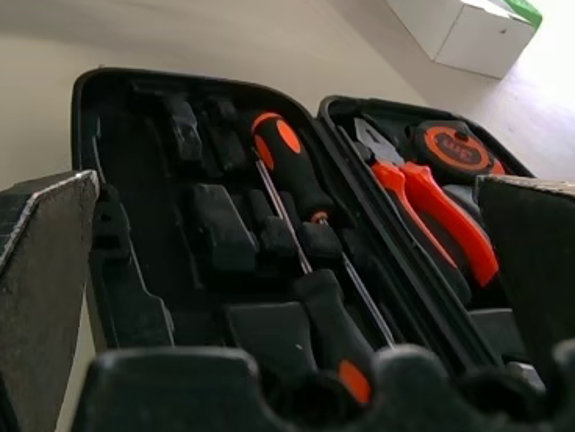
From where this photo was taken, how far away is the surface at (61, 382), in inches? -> 3.1
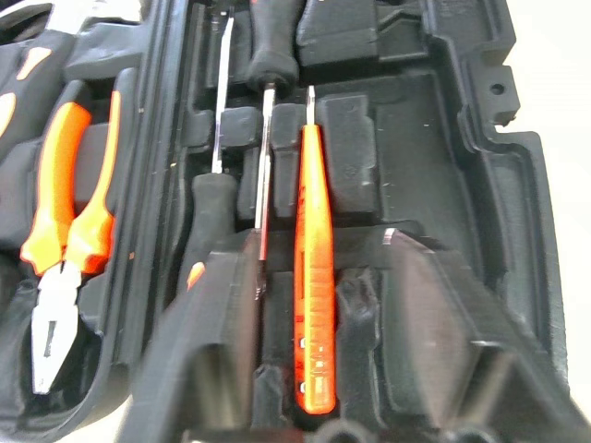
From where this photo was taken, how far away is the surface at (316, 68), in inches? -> 6.3
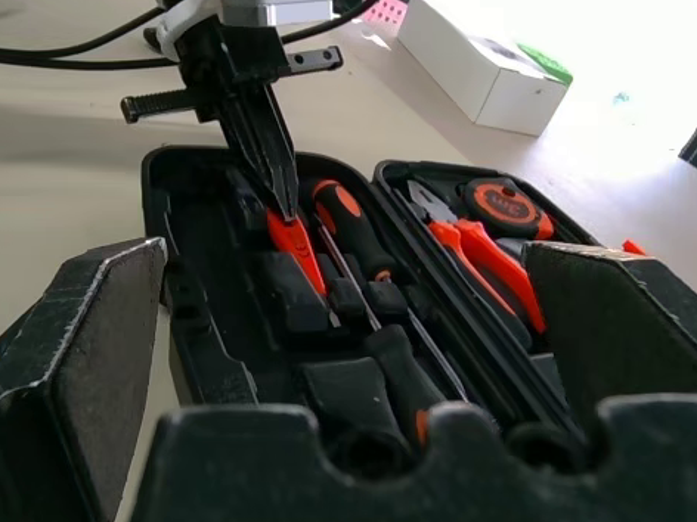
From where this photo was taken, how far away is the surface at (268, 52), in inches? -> 11.4
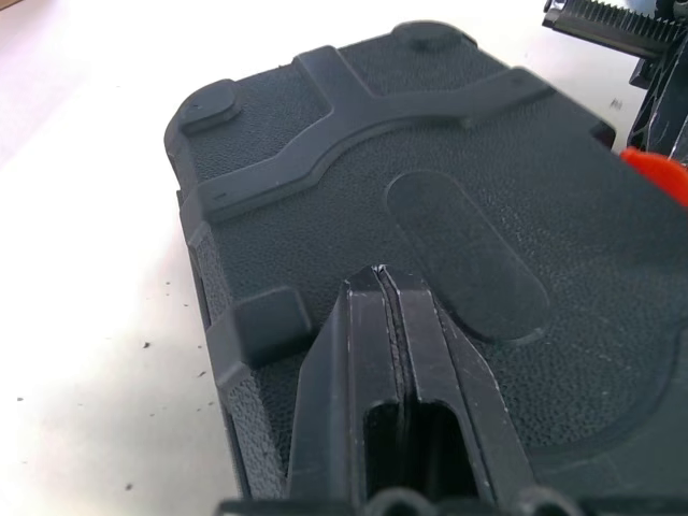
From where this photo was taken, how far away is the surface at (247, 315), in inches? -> 4.0
